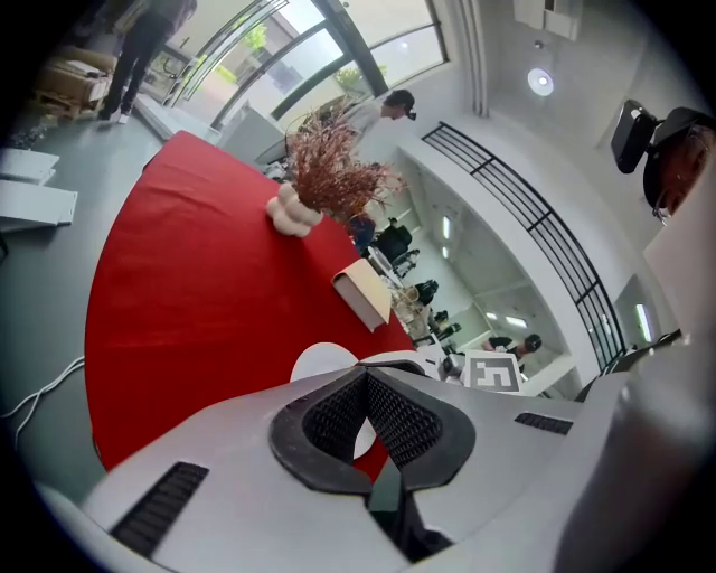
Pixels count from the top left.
What's the distance from my viewpoint to point (x=300, y=273), in inches?
12.2 in

What's the distance from my viewpoint to point (x=227, y=385), in inches?
4.5 in

What's the distance from my viewpoint to point (x=484, y=160), in inches?
100.8 in

What's the distance from my viewpoint to point (x=279, y=339), in inches?
7.6 in

What's the distance from my viewpoint to point (x=348, y=213), in inches?
13.0 in

